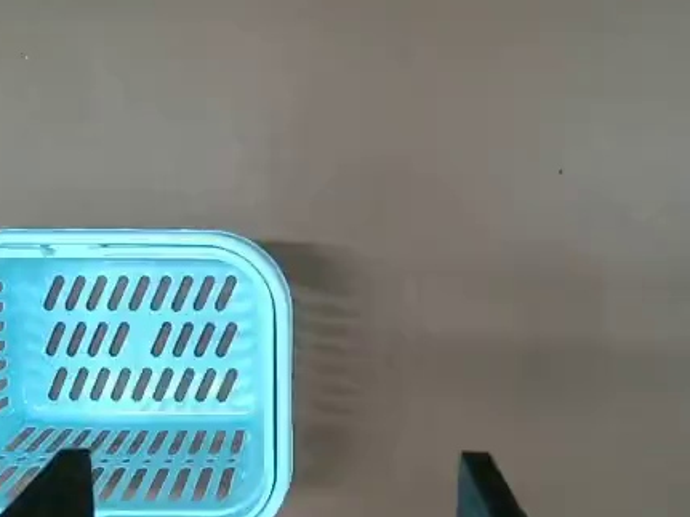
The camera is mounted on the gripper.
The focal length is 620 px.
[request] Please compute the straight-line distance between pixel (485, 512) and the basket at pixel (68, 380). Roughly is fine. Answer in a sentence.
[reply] The straight-line distance between pixel (485, 512) and the basket at pixel (68, 380) is 24 inches.
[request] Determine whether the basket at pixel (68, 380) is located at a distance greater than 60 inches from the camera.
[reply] No.
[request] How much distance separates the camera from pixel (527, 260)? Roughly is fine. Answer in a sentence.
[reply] The depth at pixel (527, 260) is 25 inches.
